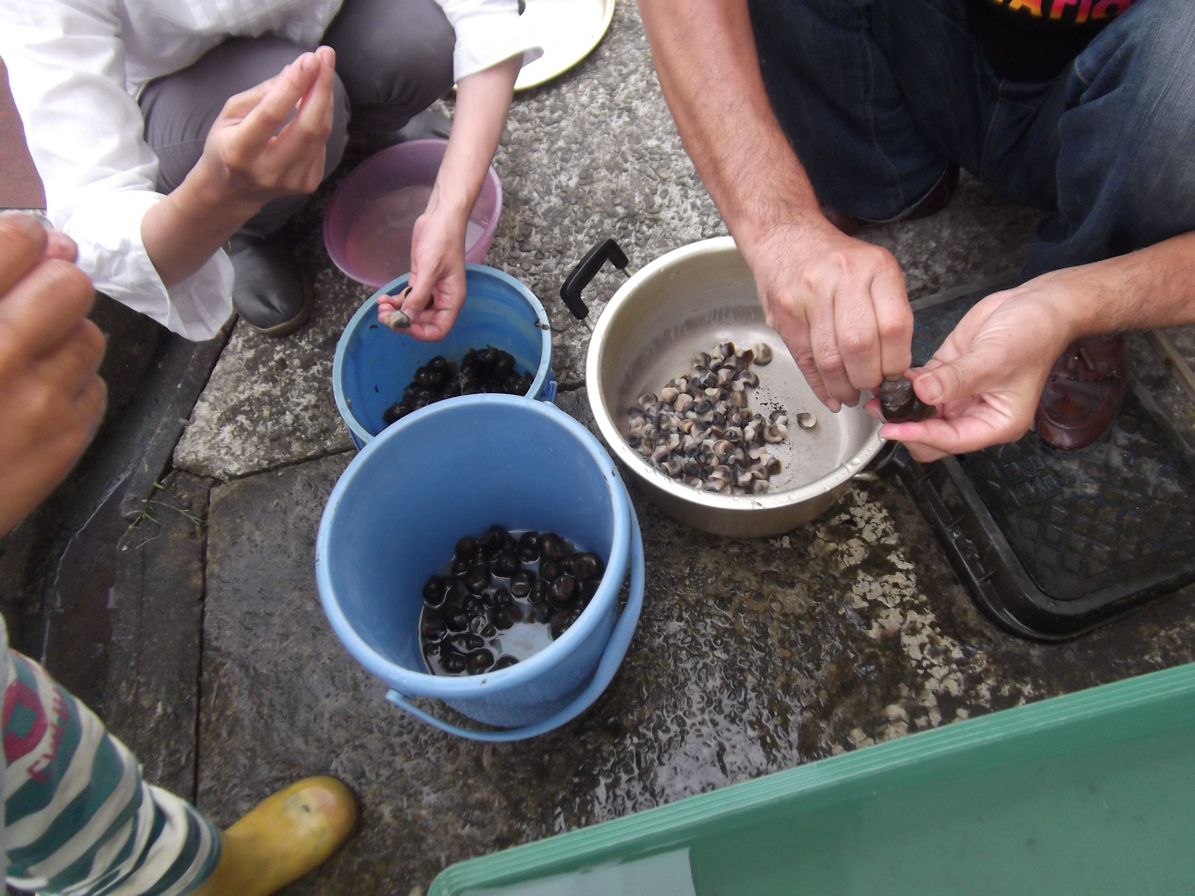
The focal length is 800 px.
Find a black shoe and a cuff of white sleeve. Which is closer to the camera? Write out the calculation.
Black shoe: pixel (403, 134), depth ≈ 99.6 cm
Cuff of white sleeve: pixel (139, 272), depth ≈ 64.5 cm
Comparison: 64.5 < 99.6
Closer to the camera: cuff of white sleeve
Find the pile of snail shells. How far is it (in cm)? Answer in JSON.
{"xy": [712, 426], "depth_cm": 79.1}
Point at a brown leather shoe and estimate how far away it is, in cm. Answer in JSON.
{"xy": [917, 210], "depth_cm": 86.7}
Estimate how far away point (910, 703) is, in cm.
70.7
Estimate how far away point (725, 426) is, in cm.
79.4
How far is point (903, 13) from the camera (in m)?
0.680
